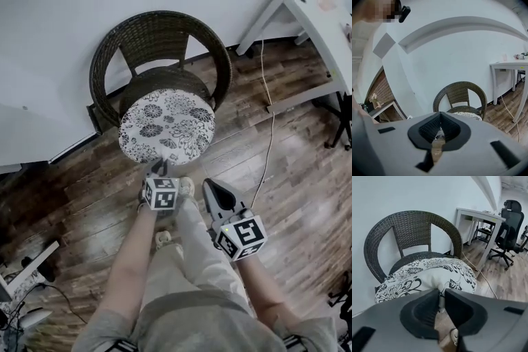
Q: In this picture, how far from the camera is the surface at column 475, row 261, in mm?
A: It's roughly 1139 millimeters from the lens.
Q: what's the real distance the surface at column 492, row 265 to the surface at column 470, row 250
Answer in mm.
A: That's roughly 537 millimeters.
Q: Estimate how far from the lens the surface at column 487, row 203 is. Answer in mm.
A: Somewhere near 1348 millimeters.
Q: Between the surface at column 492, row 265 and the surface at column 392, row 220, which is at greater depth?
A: I think the surface at column 492, row 265.
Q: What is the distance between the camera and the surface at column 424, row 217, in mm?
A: It's 423 millimeters away.
